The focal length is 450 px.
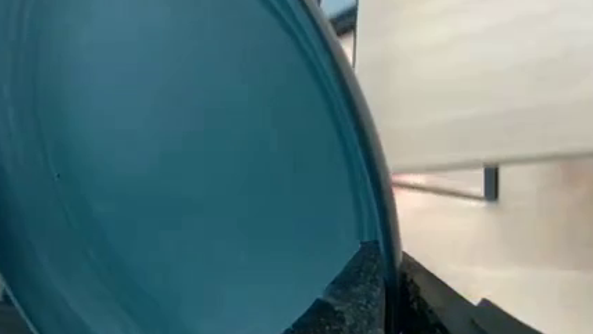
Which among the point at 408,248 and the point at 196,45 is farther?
the point at 408,248

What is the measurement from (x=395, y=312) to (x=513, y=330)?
0.093 feet

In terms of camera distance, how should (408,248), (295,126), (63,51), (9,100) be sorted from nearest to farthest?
1. (295,126)
2. (63,51)
3. (9,100)
4. (408,248)

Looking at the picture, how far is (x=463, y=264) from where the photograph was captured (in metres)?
0.357

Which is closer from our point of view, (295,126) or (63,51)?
(295,126)

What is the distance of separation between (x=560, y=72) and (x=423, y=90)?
2.79 inches

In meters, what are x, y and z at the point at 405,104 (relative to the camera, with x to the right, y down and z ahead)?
(0.060, -0.034, 0.242)

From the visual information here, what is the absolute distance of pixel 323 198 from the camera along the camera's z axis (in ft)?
0.391

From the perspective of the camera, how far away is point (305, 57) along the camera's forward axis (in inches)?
4.31

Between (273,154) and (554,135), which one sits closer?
(273,154)

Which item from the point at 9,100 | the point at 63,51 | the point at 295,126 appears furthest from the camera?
the point at 9,100

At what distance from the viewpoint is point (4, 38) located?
18.0 cm

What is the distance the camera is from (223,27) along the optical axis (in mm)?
123

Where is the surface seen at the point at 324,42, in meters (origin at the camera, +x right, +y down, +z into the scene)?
(0.006, -0.024, 0.088)

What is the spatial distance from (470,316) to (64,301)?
18.0 centimetres

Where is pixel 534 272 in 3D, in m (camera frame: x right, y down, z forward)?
(0.173, 0.077, 0.309)

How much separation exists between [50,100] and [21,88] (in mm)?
15

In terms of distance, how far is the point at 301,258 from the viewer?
0.129m

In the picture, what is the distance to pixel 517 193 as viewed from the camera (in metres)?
0.328

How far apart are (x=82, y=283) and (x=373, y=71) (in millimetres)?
185

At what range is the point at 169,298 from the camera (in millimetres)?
171

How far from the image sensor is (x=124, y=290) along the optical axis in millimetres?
184
